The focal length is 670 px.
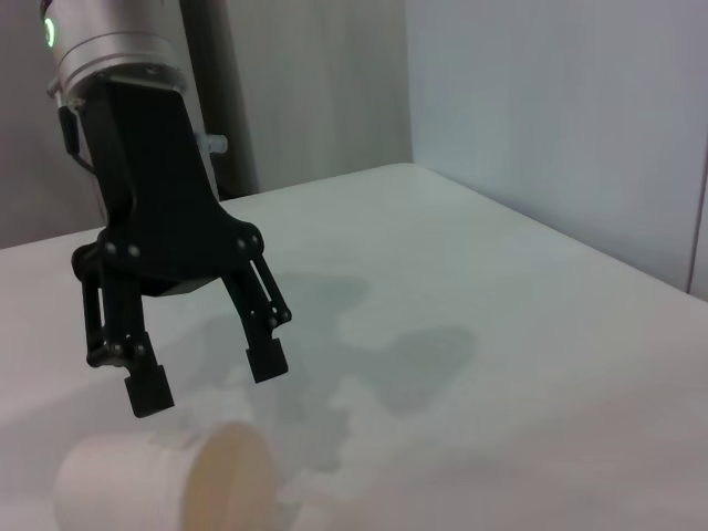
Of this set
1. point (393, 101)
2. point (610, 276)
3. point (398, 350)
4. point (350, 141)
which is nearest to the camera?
point (398, 350)

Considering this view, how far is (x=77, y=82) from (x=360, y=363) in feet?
0.776

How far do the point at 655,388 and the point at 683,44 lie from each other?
227 millimetres

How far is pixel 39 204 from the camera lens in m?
1.511

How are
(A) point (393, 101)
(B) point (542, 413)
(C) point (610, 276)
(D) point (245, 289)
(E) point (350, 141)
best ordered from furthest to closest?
(E) point (350, 141)
(A) point (393, 101)
(C) point (610, 276)
(B) point (542, 413)
(D) point (245, 289)

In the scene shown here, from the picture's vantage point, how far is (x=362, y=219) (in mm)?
658

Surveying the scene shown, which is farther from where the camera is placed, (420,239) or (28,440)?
(420,239)

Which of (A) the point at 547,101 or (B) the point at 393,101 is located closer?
(A) the point at 547,101

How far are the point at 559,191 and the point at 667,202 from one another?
0.113 metres

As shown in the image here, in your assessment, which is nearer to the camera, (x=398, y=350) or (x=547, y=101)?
(x=398, y=350)

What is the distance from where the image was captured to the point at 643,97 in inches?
19.13

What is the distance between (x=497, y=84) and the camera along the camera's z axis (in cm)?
62.7

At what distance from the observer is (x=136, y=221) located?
27.5cm

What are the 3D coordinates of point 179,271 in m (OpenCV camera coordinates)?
(-0.076, 0.002, 0.280)

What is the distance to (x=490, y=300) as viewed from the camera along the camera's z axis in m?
0.500

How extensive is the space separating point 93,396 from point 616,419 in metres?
0.312

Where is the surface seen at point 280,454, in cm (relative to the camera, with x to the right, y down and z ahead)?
(-4.4, 10.1, 36.3)

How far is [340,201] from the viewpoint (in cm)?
70.7

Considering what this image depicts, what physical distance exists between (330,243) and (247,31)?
1.120 meters

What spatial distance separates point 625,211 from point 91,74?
1.332ft

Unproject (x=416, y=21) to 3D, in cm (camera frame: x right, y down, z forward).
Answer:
(5.8, -26.1, 71.5)

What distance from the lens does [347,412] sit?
0.392m

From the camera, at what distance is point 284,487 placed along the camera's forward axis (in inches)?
13.41
